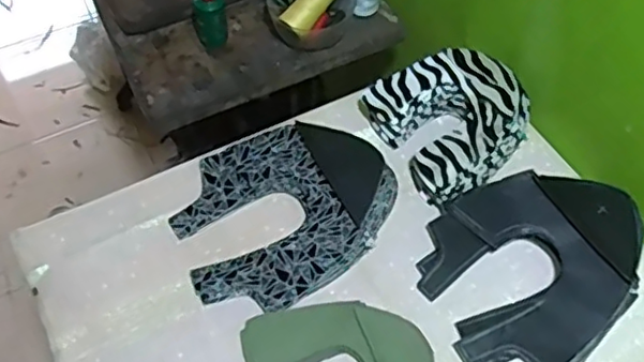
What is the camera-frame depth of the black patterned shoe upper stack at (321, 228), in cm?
72.8
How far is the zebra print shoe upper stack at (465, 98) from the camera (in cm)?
79.1
